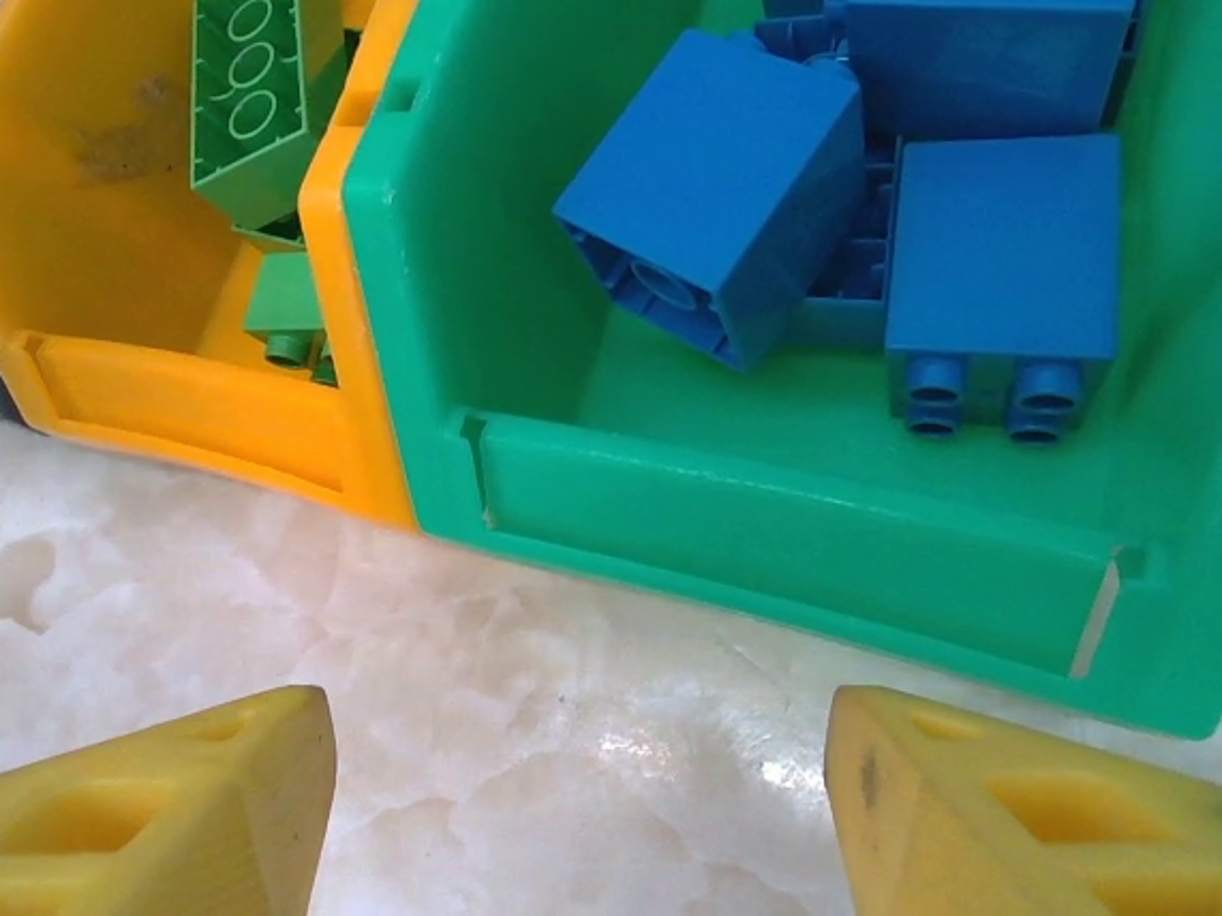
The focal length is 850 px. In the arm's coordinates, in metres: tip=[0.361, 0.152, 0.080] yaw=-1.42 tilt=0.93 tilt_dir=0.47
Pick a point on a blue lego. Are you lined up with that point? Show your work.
Blue lego: pixel (711, 208)
Spot straight below the gripper: (730, 748)
Error right in the image ≈ 0.018 m, ignoring height (the point only appears left of the landing spot because of the viewpoint)
Error up in the image ≈ 0.070 m
Image right, in the arm's axes = (cos(yaw), sin(yaw)) = (cos(-1.42), sin(-1.42)) = (0.150, -0.989)
Image up, in the arm's axes = (-sin(yaw), cos(yaw)) = (0.989, 0.150)
Move = error right × image right + error up × image up = 0.018 × (0.150, -0.989) + 0.070 × (0.989, 0.150) = (0.072, -0.007) m
Goal = tip + move = (0.361, 0.152) + (0.072, -0.007) = (0.433, 0.145) m
Distance to move = √(0.072² + (-0.007)²) = 0.072 m
Lined up (within 0.02 m)? 0.072 ≥ 0.02, so no
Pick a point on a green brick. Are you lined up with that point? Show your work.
Green brick: pixel (268, 75)
Spot straight below the gripper: (730, 748)
Error right in the image ≈ -0.082 m
Error up in the image ≈ 0.143 m
Image right, in the arm's axes = (cos(yaw), sin(yaw)) = (cos(-1.42), sin(-1.42)) = (0.150, -0.989)
Image up, in the arm's axes = (-sin(yaw), cos(yaw)) = (0.989, 0.150)
Move = error right × image right + error up × image up = -0.082 × (0.150, -0.989) + 0.143 × (0.989, 0.150) = (0.129, 0.103) m
Goal = tip + move = (0.361, 0.152) + (0.129, 0.103) = (0.490, 0.255) m
Distance to move = √(0.129² + 0.103²) = 0.165 m
Lined up (within 0.02 m)? 0.165 ≥ 0.02, so no
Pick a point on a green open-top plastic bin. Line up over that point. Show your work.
Green open-top plastic bin: pixel (1081, 574)
Spot straight below the gripper: (730, 748)
Error right in the image ≈ 0.056 m
Error up in the image ≈ 0.017 m
Image right, in the arm's axes = (cos(yaw), sin(yaw)) = (cos(-1.42), sin(-1.42)) = (0.150, -0.989)
Image up, in the arm's axes = (-sin(yaw), cos(yaw)) = (0.989, 0.150)
Move = error right × image right + error up × image up = 0.056 × (0.150, -0.989) + 0.017 × (0.989, 0.150) = (0.025, -0.053) m
Goal = tip + move = (0.361, 0.152) + (0.025, -0.053) = (0.386, 0.099) m
Distance to move = √(0.025² + (-0.053)²) = 0.059 m
Already lined up (within 0.02 m)? 0.059 ≥ 0.02, so no
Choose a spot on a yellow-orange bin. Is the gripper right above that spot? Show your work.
Yellow-orange bin: pixel (101, 279)
Spot straight below the gripper: (730, 748)
Error right in the image ≈ -0.138 m
Error up in the image ≈ 0.109 m
Image right, in the arm's axes = (cos(yaw), sin(yaw)) = (cos(-1.42), sin(-1.42)) = (0.150, -0.989)
Image up, in the arm's axes = (-sin(yaw), cos(yaw)) = (0.989, 0.150)
Move = error right × image right + error up × image up = -0.138 × (0.150, -0.989) + 0.109 × (0.989, 0.150) = (0.087, 0.153) m
Goal = tip + move = (0.361, 0.152) + (0.087, 0.153) = (0.448, 0.305) m
Distance to move = √(0.087² + 0.153²) = 0.176 m
Lined up (within 0.02 m)? 0.176 ≥ 0.02, so no
